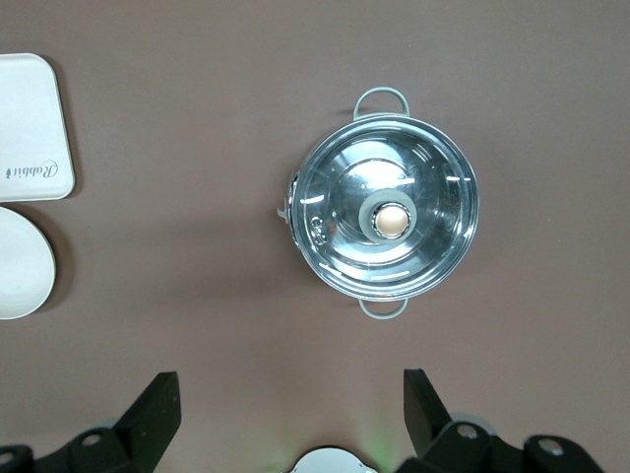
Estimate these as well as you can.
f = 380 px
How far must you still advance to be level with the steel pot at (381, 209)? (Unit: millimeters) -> 291 millimeters.
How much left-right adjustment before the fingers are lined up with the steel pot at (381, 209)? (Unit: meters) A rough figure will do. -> Right: 0.09 meters.
